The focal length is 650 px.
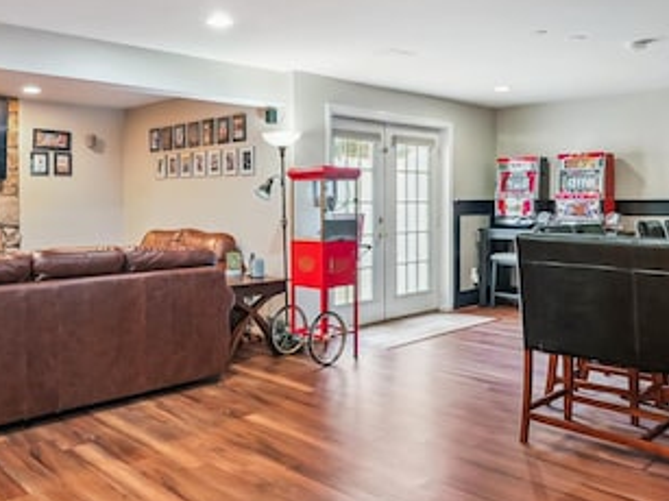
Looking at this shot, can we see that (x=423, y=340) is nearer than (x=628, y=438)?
No

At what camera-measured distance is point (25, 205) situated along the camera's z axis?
682cm

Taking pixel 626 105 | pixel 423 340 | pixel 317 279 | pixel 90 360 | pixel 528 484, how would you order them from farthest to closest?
pixel 626 105, pixel 423 340, pixel 317 279, pixel 90 360, pixel 528 484

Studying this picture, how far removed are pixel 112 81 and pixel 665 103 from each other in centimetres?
539

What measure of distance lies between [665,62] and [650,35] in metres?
1.01

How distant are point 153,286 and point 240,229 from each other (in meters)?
2.23

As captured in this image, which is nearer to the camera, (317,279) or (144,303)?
(144,303)

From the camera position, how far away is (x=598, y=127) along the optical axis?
7.13 m

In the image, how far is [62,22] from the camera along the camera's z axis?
3.81m

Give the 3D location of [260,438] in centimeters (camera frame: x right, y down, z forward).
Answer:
(-39, 94, 336)

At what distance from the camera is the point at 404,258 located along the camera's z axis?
22.7 feet

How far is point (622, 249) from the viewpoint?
2930mm

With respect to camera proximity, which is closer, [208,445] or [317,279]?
[208,445]

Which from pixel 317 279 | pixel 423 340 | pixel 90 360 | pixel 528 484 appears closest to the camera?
pixel 528 484

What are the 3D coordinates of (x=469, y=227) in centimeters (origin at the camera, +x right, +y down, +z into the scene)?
(152, -29, 761)

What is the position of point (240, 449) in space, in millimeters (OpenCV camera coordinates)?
(-465, 953, 3216)

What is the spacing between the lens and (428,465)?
3111 mm

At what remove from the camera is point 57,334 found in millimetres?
3462

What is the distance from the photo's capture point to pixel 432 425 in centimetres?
363

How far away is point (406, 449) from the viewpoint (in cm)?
329

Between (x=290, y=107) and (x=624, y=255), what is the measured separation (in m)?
3.27

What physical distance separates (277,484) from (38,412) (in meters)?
1.47

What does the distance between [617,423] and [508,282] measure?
410 centimetres
